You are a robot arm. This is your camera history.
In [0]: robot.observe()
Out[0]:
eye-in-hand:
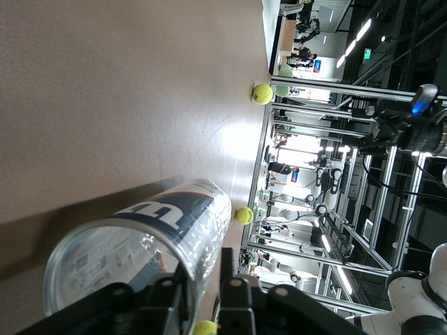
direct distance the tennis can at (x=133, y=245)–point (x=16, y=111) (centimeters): 12
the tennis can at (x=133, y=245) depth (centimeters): 20
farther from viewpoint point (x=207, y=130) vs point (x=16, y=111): point (x=207, y=130)
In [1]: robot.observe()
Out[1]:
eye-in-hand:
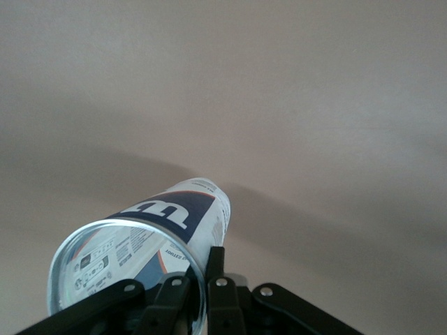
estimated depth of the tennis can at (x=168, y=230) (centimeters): 13
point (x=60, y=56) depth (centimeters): 37
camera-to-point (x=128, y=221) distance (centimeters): 14
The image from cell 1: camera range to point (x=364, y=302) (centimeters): 42
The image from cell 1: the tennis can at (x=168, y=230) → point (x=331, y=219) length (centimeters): 33
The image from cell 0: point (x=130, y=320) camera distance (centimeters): 11
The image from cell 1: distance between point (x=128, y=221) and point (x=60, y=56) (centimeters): 35
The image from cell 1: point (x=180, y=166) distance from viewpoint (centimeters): 39
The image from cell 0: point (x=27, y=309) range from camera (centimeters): 14
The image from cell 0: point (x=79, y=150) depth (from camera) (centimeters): 16
